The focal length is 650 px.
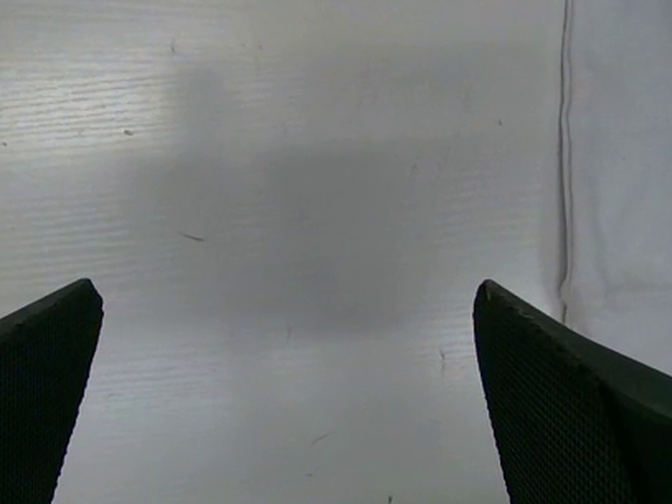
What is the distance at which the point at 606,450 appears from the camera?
0.274ft

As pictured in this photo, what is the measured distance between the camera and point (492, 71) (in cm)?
32.4

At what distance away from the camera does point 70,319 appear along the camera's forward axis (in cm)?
12.8

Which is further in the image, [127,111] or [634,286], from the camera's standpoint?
[634,286]

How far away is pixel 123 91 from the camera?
288 mm

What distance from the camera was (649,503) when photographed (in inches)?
2.90

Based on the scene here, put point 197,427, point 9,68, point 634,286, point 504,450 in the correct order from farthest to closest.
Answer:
point 634,286 → point 197,427 → point 9,68 → point 504,450

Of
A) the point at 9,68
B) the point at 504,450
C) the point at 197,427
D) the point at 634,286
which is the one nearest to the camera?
the point at 504,450

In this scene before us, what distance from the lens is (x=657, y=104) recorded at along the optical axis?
1.136 ft

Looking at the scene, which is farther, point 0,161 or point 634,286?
point 634,286

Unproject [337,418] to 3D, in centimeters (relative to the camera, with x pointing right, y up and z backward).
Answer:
(0.1, -8.7, -34.6)

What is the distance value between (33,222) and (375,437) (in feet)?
0.673

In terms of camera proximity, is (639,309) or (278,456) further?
(639,309)

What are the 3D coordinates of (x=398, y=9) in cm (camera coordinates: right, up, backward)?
(3.0, 11.7, -30.7)

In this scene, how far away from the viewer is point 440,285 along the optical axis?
0.342 metres

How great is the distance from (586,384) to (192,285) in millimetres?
248

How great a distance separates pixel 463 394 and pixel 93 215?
21.4cm

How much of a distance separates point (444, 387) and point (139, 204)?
0.186m

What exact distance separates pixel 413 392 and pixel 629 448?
280 mm

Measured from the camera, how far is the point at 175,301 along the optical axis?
0.314 m

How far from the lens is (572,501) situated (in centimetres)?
9.5

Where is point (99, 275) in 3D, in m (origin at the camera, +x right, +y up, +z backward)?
(-0.112, -0.011, -0.304)

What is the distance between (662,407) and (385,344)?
0.872 ft
